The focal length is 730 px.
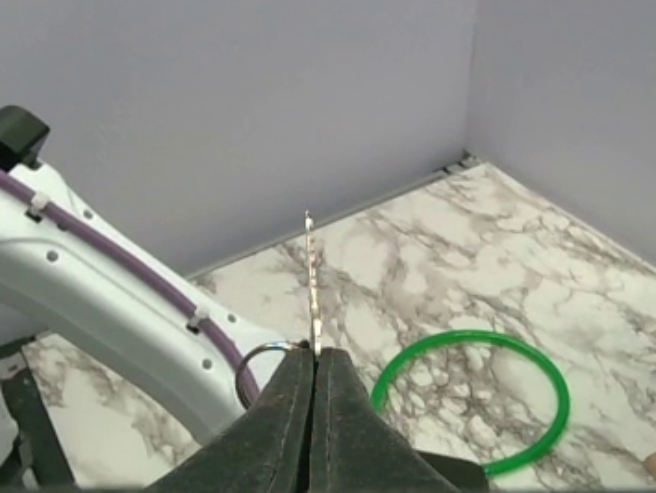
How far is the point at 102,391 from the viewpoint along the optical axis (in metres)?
0.791

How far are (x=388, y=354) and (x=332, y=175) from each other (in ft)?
1.065

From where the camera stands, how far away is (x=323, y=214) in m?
1.071

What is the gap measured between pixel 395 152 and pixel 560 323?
0.380 meters

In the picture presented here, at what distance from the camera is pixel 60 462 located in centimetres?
72.3

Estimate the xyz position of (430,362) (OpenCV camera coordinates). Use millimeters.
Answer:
(115, 129, 805)

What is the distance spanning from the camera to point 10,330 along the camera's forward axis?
34.79 inches

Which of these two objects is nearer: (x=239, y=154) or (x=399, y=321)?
(x=399, y=321)

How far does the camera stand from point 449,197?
1.050 m

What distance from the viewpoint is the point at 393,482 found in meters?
0.079

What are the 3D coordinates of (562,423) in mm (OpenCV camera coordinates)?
(237, 179, 723)

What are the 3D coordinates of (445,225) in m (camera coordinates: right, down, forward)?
(0.162, -0.029, 0.998)

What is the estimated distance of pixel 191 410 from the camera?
386 millimetres

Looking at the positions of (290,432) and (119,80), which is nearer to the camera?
(290,432)

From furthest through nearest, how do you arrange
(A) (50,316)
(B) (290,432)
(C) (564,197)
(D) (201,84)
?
(C) (564,197) → (D) (201,84) → (A) (50,316) → (B) (290,432)

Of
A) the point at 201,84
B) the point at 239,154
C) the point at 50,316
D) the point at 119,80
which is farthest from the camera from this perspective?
the point at 239,154

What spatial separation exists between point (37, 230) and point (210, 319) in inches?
3.78

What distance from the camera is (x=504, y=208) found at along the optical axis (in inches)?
40.33

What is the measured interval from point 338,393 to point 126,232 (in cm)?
82.9

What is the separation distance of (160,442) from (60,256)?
16.72 inches

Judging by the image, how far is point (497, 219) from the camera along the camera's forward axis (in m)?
1.002

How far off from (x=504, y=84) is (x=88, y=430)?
0.715m

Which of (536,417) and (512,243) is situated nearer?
(536,417)
